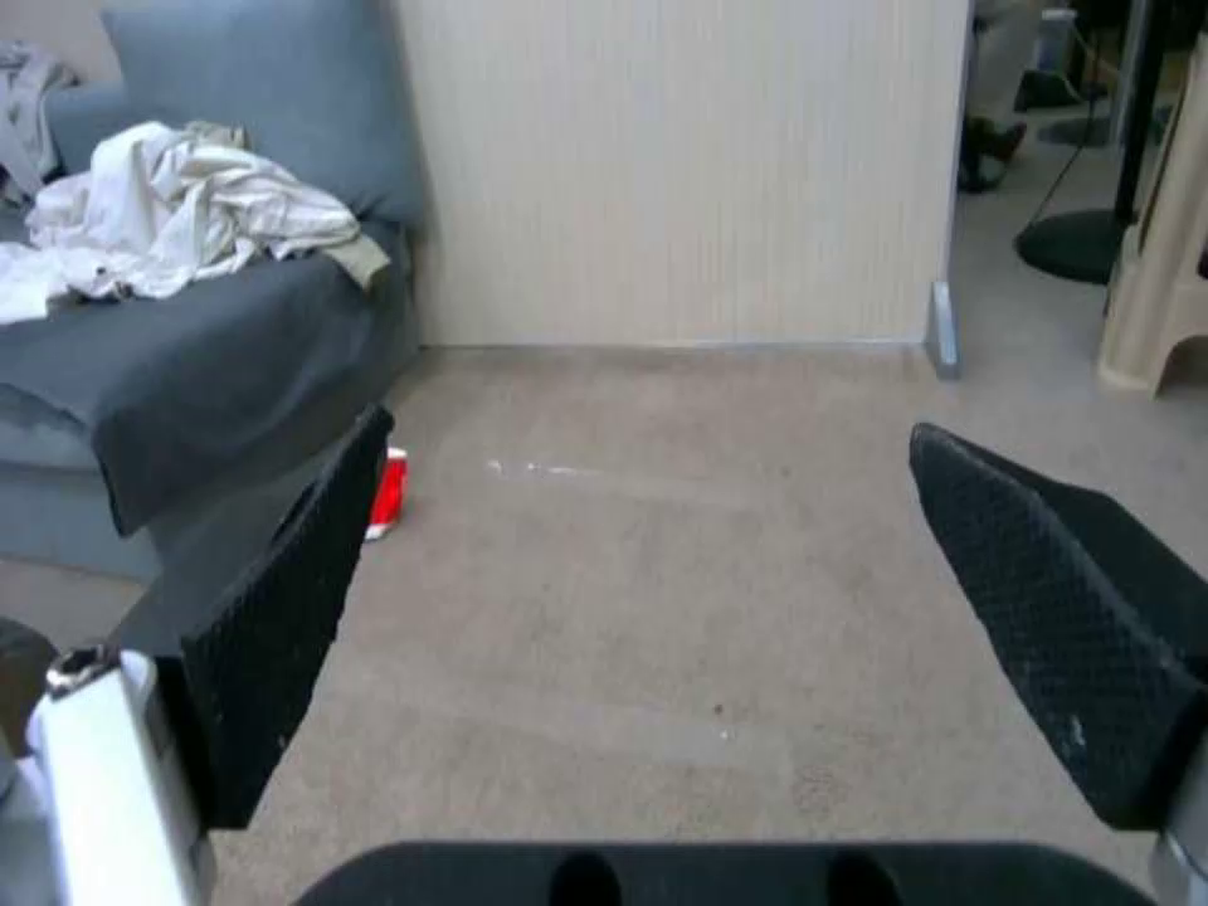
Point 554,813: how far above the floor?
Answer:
0.0 inches
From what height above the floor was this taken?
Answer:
20.6 inches
